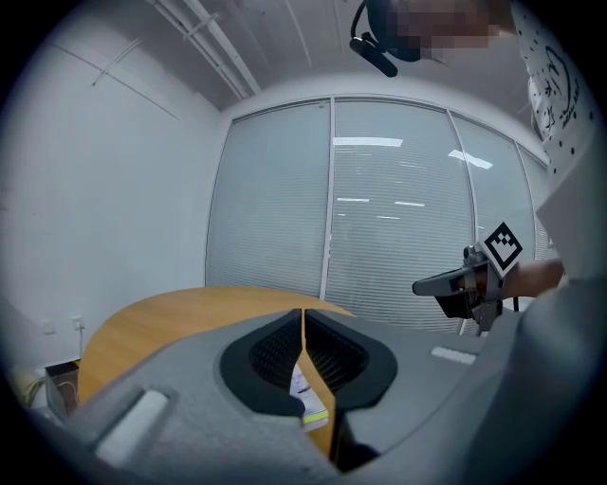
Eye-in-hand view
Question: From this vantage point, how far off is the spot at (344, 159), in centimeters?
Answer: Approx. 93.1 centimeters.

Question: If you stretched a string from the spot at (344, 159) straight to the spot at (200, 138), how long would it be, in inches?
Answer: Approx. 59.8 inches.

